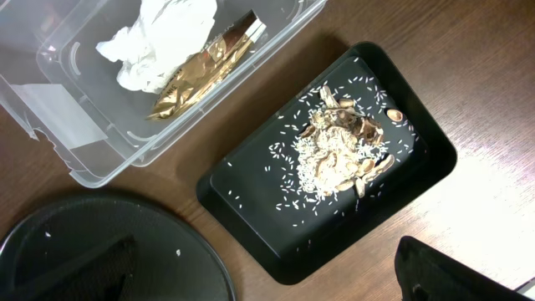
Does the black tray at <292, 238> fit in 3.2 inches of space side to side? No
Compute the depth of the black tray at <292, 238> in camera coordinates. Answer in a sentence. The black tray at <292, 238> sits about 15.1 inches away.
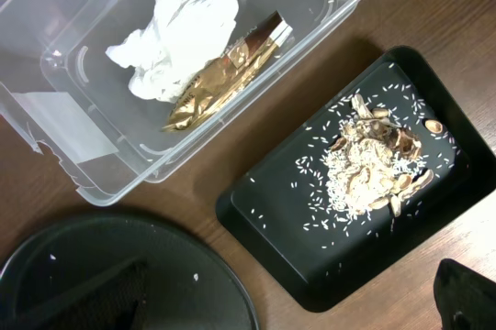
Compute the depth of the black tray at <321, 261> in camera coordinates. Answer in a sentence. The black tray at <321, 261> sits about 15.0 inches away.
